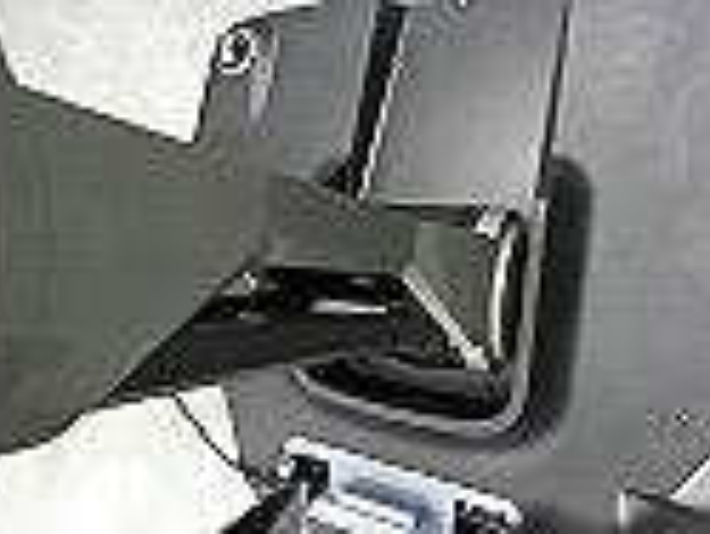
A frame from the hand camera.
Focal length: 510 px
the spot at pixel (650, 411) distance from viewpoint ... 34.0 centimetres
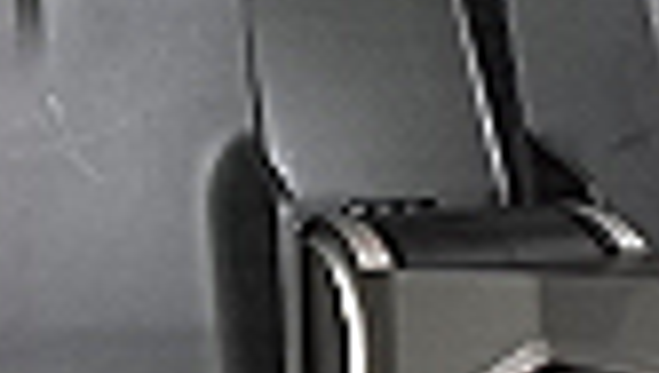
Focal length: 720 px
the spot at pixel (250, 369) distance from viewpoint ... 39.6 centimetres
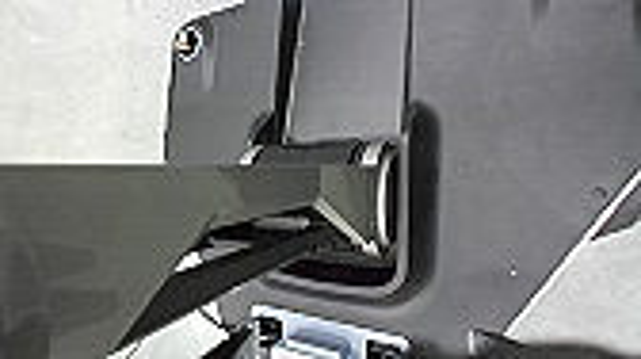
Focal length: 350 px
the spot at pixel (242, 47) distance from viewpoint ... 55.0 centimetres
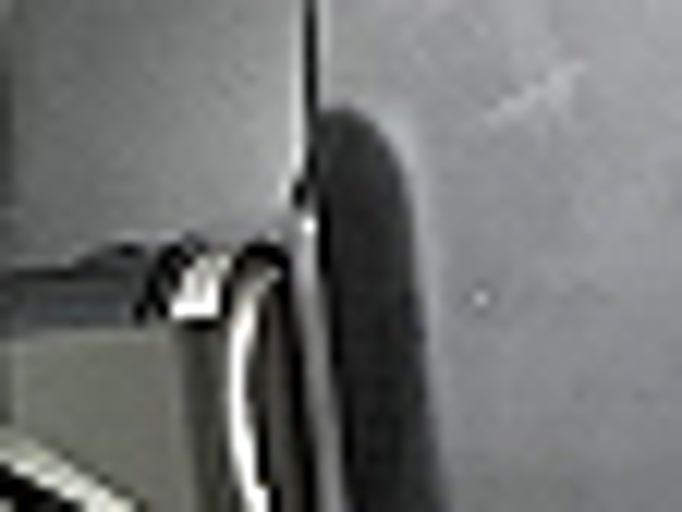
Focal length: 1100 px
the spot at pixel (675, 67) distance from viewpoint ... 40.4 centimetres
